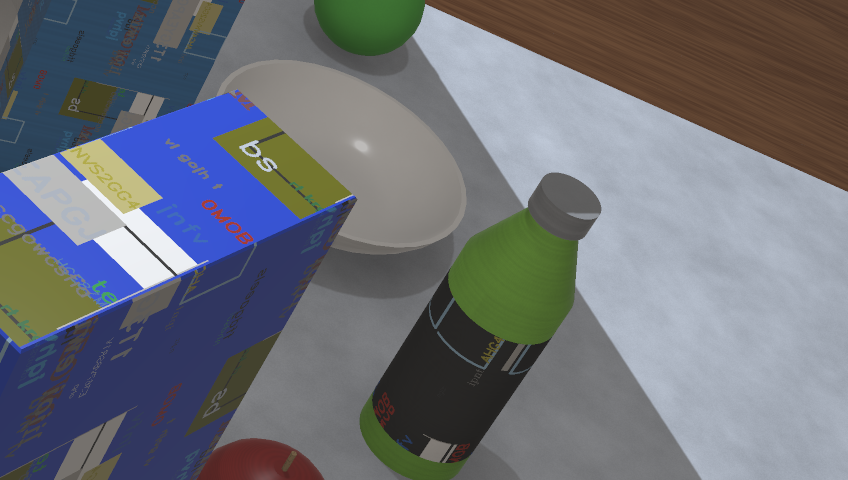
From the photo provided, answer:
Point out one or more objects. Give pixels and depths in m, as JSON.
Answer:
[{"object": "bowl", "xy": [362, 152], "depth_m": 1.114}]

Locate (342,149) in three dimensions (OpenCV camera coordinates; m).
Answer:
(-0.046, -0.051, 1.112)

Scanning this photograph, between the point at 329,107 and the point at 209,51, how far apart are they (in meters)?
0.19

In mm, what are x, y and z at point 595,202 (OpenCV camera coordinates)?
(76, -17, 880)

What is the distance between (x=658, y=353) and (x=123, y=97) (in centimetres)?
35.2

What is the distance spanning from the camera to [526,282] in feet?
2.88

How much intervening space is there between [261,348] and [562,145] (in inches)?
21.59

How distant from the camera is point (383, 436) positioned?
93.9cm

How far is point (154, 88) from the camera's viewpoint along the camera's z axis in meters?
0.94

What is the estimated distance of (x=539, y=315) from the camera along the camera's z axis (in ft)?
2.90

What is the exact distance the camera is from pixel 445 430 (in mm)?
924

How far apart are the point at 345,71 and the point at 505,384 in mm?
331

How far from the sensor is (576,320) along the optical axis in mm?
1102

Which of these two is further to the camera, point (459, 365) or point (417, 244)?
point (417, 244)

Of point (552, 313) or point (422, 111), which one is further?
point (422, 111)

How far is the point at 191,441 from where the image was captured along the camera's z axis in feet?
2.39

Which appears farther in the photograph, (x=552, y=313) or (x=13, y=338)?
(x=552, y=313)

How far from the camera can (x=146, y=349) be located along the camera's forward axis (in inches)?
24.69
